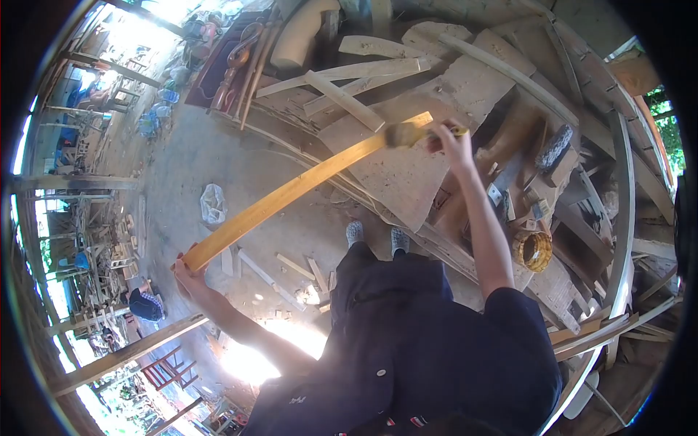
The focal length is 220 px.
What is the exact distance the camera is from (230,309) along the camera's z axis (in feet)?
1.162

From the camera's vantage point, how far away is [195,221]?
1901 millimetres

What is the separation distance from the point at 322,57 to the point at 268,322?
6.658 feet

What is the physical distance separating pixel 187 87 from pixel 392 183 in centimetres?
305.1

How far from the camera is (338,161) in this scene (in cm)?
46.5

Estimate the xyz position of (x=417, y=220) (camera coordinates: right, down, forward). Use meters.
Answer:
(0.209, -0.016, 0.671)

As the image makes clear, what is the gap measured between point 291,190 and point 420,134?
313 mm

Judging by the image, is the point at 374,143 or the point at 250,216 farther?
the point at 374,143

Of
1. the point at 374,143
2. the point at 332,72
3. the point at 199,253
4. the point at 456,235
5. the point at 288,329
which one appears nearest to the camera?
the point at 199,253

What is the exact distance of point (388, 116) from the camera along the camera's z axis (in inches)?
26.21

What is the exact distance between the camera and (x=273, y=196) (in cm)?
40.5

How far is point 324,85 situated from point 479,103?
0.561 m

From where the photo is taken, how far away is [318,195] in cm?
160.9

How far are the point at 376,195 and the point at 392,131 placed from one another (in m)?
0.238

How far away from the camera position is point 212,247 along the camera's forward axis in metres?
0.346

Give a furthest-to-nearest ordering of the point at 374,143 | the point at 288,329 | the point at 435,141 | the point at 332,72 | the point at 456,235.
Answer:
the point at 288,329 → the point at 332,72 → the point at 456,235 → the point at 374,143 → the point at 435,141

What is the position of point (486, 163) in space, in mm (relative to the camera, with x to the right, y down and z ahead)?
(432, -195, 592)

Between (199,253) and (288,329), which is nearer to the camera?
(199,253)

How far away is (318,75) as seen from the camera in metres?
0.723

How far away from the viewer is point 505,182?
0.568 m

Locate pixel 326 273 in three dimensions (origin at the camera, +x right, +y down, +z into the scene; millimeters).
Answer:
(-169, 347, 1605)

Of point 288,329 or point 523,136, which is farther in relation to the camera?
point 288,329

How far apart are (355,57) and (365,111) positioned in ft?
1.969
